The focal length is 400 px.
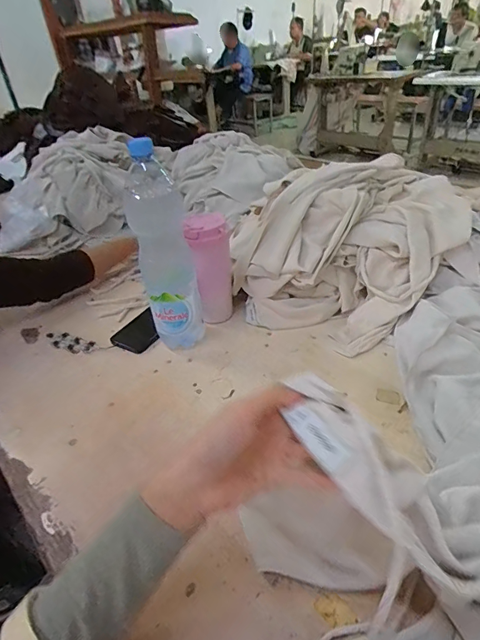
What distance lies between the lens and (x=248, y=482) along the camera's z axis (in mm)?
298

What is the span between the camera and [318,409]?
0.288 m

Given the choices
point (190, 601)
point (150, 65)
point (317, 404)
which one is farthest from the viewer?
point (150, 65)

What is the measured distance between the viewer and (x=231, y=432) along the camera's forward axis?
0.289 m

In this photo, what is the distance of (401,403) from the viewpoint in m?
0.555

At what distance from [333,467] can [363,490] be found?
2.3cm

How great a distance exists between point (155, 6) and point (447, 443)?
1.849m

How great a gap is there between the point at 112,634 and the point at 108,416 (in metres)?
0.335

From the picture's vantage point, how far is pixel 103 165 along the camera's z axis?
1037 mm

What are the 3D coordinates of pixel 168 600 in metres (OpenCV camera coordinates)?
(-0.070, 0.273, 0.389)

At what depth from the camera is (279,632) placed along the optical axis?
1.186 feet

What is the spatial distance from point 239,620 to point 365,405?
12.15 inches

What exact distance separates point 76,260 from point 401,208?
709 millimetres

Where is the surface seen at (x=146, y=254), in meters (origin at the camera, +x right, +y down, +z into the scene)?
(-0.149, -0.104, 0.637)

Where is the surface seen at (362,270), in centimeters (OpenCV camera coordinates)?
(21.6, -8.6, 70.2)

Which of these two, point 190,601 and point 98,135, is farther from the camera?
point 98,135

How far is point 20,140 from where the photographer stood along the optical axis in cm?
165.3

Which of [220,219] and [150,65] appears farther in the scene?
[150,65]

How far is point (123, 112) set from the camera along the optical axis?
46.66 inches

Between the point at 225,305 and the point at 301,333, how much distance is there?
15.0 centimetres

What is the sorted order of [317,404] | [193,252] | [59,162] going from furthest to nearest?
[59,162]
[193,252]
[317,404]

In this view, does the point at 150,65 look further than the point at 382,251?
Yes

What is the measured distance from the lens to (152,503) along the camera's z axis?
28.5 centimetres
